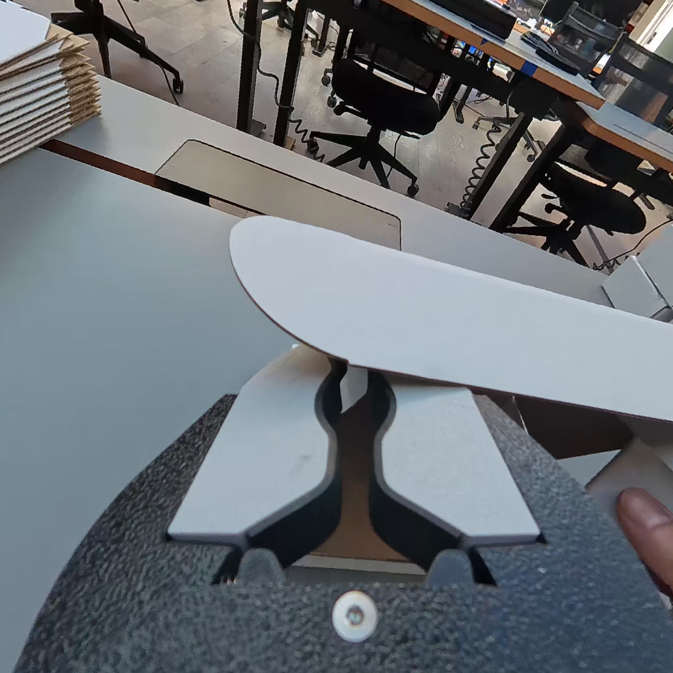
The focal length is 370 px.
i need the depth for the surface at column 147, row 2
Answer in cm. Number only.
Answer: 292.0
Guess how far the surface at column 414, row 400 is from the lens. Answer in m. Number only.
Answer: 0.090
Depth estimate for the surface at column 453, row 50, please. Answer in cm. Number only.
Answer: 142.0
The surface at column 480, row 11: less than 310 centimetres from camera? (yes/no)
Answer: Yes.
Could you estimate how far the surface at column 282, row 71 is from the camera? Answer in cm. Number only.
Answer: 294.3
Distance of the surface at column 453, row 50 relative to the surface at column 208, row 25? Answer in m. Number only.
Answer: 2.461
